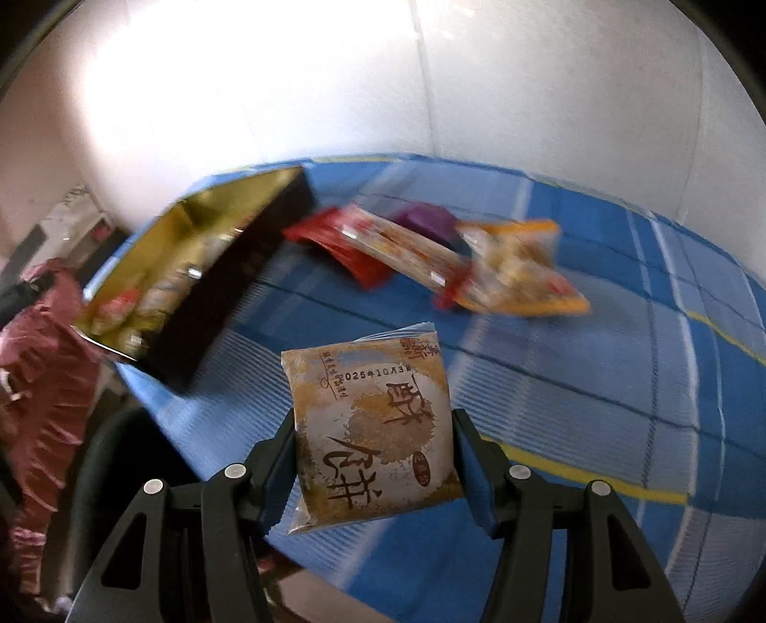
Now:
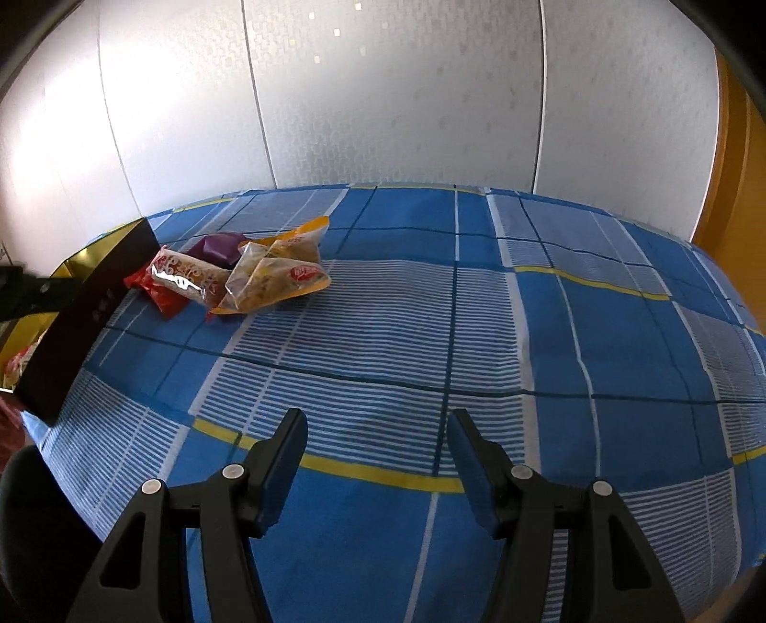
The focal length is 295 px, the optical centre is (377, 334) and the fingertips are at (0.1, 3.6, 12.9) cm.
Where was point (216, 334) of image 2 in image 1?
[446, 324]
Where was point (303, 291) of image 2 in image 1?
[564, 306]
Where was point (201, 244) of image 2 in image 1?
[405, 214]
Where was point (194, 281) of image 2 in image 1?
[421, 259]
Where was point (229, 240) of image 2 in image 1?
[442, 217]
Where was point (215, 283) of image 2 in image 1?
[451, 269]
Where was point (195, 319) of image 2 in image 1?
[407, 300]
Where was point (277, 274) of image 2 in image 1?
[538, 282]
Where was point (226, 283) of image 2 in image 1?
[471, 274]
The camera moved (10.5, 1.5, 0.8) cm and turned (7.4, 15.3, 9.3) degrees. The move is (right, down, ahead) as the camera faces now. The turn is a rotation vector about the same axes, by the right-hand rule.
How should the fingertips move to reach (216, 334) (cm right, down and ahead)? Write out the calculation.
Same point in image 1: (446, 324)
Lens distortion: too large to triangulate
Estimated depth ≈ 18.1 cm
Right of the camera ≈ -11.0 cm
Down from the camera ≈ 0.0 cm
Offset = (right, down, depth) - fingertips = (-11.0, 0.0, 18.1) - (0.1, 3.6, 12.9) = (-11.1, -3.6, 5.2) cm
Between the fingers? no
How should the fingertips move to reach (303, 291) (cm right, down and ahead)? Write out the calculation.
Same point in image 1: (564, 306)
Lens distortion: too large to triangulate
Estimated depth ≈ 16.3 cm
Right of the camera ≈ -4.2 cm
Down from the camera ≈ -2.5 cm
Offset = (right, down, depth) - fingertips = (-4.2, -2.5, 16.3) - (0.1, 3.6, 12.9) = (-4.3, -6.1, 3.4) cm
Between the fingers? no
